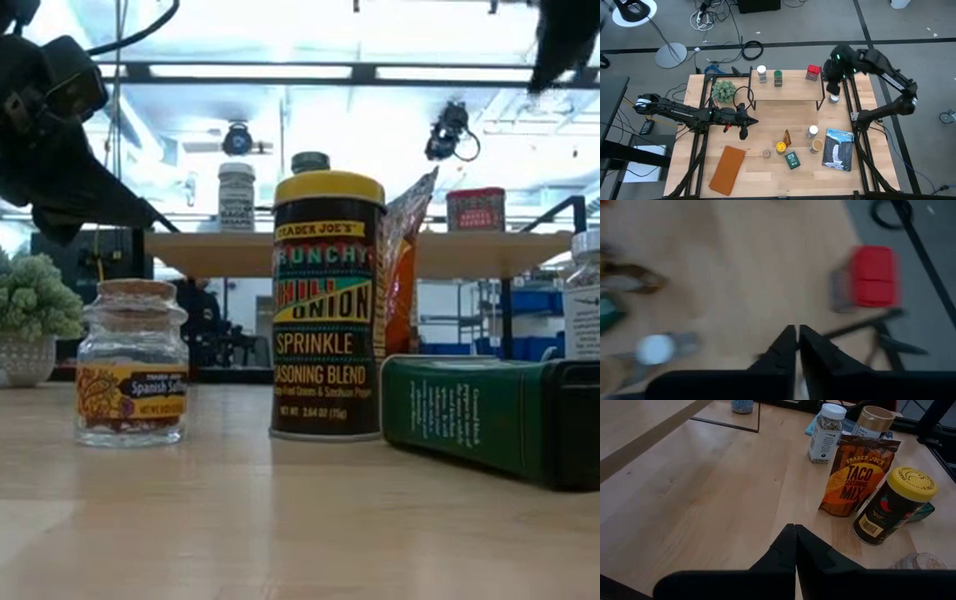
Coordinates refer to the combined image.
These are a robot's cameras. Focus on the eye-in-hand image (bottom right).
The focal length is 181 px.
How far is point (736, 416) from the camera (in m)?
0.485
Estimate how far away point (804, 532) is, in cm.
9.1
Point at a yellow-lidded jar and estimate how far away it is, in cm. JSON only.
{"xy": [894, 505], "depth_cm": 20.7}
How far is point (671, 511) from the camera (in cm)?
25.7
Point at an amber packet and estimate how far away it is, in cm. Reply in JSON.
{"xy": [859, 483], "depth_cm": 24.9}
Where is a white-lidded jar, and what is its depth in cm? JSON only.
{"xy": [827, 433], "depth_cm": 33.3}
